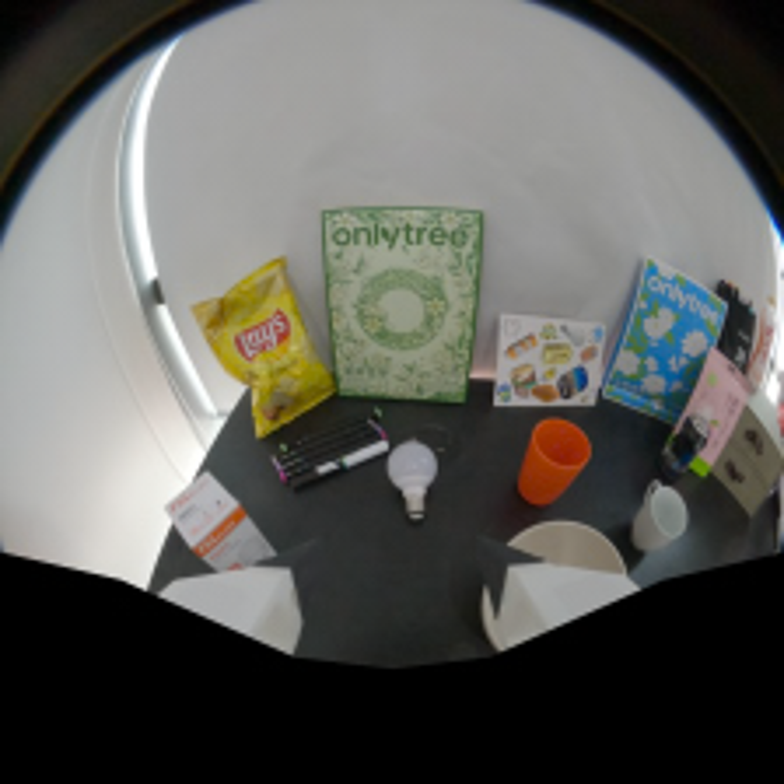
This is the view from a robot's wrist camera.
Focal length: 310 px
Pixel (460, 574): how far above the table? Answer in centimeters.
0.0 cm
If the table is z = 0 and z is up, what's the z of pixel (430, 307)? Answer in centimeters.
15.8 cm
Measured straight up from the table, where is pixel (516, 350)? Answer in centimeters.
8.8 cm
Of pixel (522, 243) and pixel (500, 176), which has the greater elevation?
pixel (500, 176)
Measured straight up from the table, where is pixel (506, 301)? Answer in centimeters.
15.5 cm
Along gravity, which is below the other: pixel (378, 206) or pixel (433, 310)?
pixel (433, 310)
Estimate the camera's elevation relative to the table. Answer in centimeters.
32.6 cm
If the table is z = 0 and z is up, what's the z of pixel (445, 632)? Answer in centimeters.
0.0 cm
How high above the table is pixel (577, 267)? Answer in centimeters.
22.8 cm
